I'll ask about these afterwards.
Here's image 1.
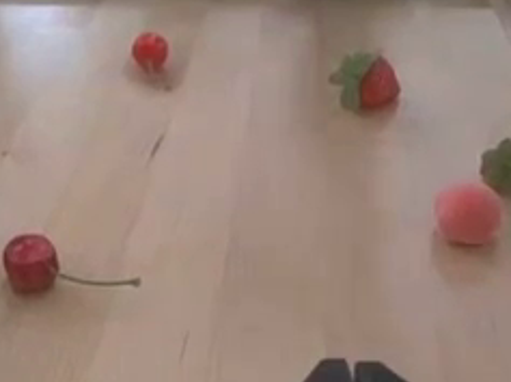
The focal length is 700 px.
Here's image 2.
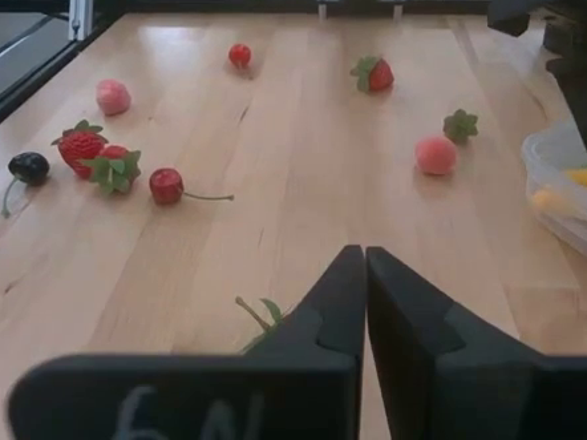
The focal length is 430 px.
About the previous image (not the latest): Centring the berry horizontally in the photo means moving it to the left.
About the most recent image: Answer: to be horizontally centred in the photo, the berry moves left.
